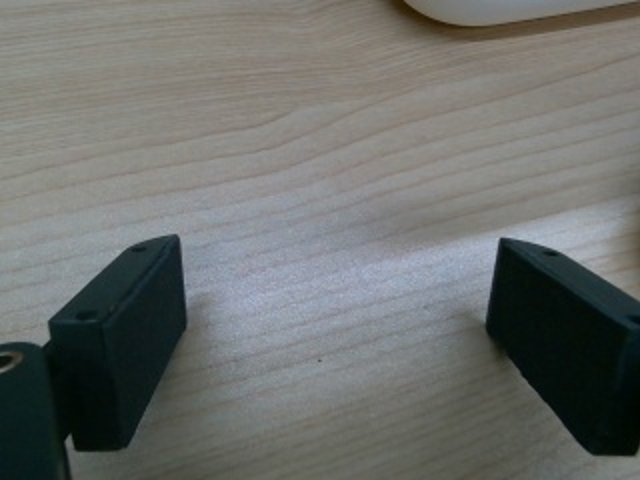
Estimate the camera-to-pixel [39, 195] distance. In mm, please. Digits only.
117
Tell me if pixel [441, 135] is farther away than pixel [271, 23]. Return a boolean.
false
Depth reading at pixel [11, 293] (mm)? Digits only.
103
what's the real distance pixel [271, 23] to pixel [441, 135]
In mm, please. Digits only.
76
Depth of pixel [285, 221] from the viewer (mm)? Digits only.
117
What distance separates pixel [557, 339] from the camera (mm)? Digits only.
75
